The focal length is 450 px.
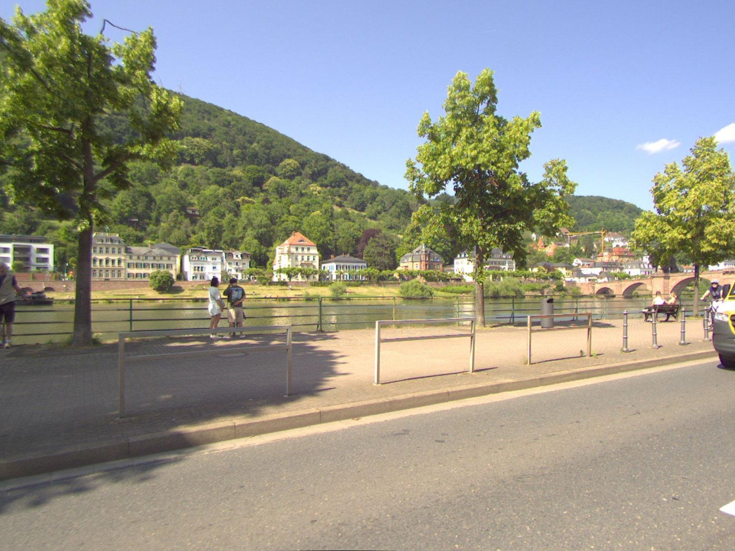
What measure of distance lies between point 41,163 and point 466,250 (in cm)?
1234

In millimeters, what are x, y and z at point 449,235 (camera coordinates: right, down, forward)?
(3033, -1420, 16853)

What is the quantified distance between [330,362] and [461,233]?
322 inches

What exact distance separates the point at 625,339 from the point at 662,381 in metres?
5.18

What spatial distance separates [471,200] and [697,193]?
36.6 feet

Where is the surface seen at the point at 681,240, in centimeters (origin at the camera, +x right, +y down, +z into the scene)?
(1423, -150, 2122)

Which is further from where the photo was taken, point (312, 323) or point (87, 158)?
point (312, 323)

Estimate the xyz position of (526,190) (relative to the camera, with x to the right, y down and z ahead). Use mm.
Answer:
(5862, -3026, 17061)

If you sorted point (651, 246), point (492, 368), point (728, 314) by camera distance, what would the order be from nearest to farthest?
point (492, 368)
point (728, 314)
point (651, 246)

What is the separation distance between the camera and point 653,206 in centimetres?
2180

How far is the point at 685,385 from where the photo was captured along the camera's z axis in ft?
24.1

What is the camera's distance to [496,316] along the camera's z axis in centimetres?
1743

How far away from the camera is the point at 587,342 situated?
11.7m

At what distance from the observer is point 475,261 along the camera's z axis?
15732mm

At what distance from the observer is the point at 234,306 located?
12.1 m

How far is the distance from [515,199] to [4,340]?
14696 mm

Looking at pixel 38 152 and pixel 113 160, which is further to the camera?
pixel 113 160

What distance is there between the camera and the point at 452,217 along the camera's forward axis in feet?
50.2

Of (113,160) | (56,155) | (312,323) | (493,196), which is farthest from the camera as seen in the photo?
(493,196)

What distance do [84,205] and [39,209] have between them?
1.50 metres

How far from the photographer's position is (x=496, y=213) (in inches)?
635

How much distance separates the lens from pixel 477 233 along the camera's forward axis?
49.1 feet
